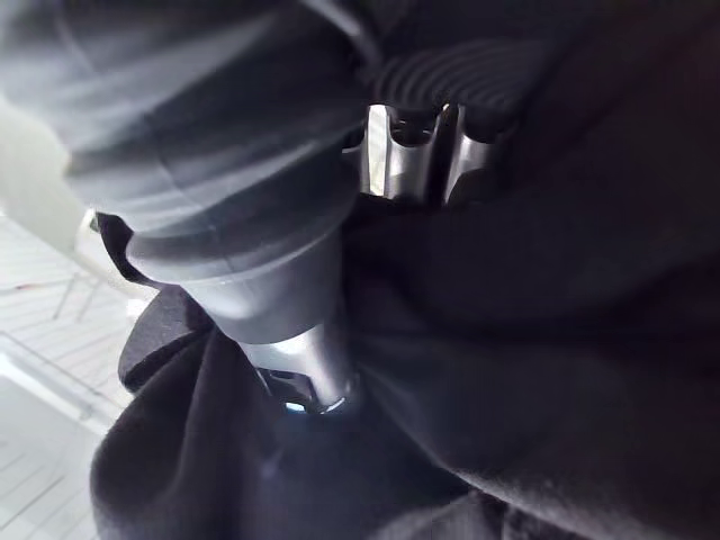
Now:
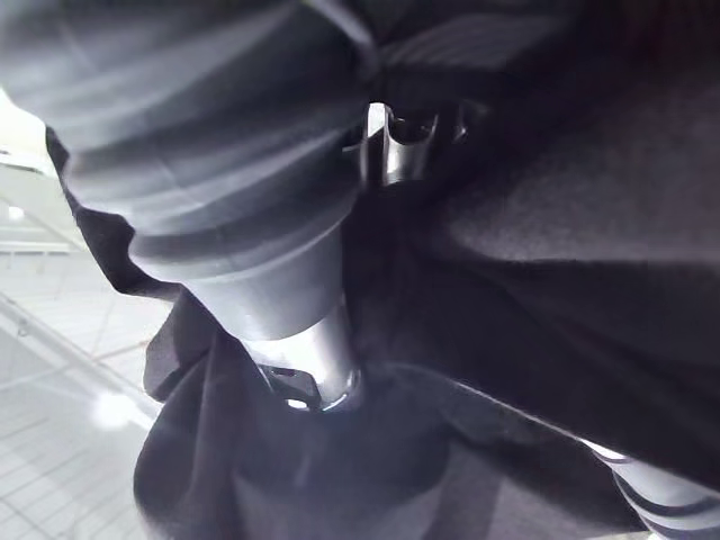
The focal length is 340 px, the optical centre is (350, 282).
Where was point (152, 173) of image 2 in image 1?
on the gripper
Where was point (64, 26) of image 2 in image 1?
on the gripper
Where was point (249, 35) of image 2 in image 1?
on the gripper
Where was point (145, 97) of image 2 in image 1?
on the gripper
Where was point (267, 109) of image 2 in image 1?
on the gripper
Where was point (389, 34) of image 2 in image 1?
on the gripper
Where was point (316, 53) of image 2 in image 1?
on the gripper
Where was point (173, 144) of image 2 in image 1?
on the gripper
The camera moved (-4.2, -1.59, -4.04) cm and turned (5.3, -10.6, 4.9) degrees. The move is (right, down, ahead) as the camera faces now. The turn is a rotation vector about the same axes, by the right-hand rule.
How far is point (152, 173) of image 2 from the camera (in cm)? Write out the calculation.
Match in image 1: it moves with the camera, so can't triangulate
Depth ≈ 4.2 cm
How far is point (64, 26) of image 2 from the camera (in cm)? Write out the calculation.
Match in image 1: it moves with the camera, so can't triangulate
Depth ≈ 3.2 cm
